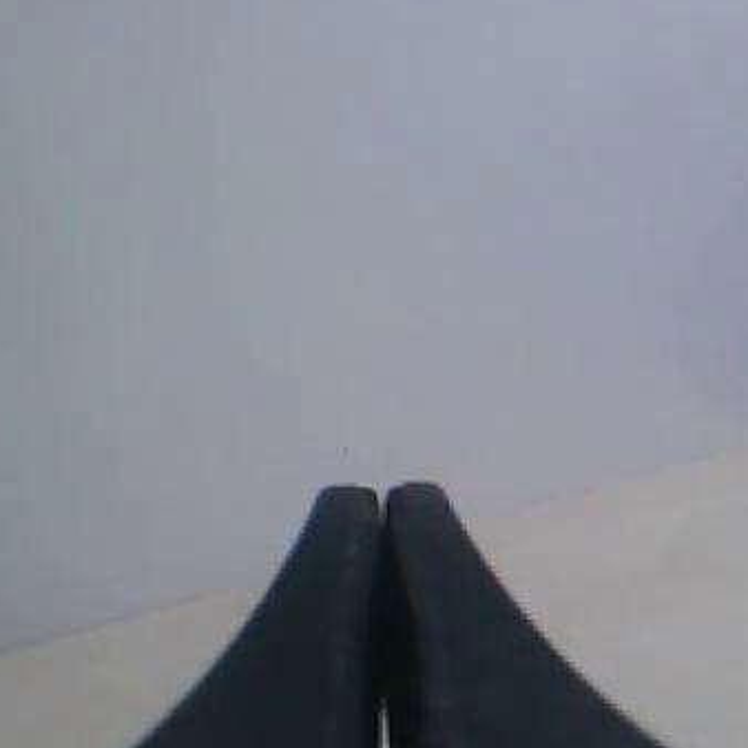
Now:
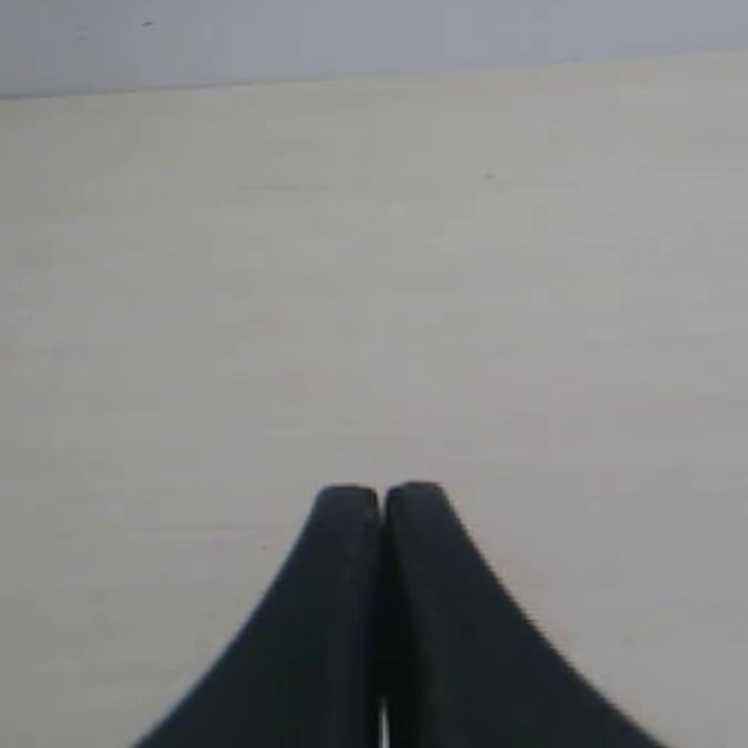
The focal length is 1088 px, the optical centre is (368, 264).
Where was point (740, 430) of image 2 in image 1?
out of view
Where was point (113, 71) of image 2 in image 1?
[24, 620]
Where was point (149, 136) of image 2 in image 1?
[65, 689]
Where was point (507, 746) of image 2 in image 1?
on the gripper
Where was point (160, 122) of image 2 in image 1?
[73, 670]
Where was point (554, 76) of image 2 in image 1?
hidden
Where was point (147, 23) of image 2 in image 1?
[51, 573]
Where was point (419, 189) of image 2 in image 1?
hidden
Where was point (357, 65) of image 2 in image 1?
[245, 569]
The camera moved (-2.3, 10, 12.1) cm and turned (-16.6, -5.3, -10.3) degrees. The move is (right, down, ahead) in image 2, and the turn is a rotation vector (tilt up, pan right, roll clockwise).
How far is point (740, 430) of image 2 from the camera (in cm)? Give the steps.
Match in image 1: out of view, so can't triangulate
Depth by eye ≈ 39.7 cm
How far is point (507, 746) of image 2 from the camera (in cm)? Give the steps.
Match in image 1: it moves with the camera, so can't triangulate
Depth by eye ≈ 7.0 cm
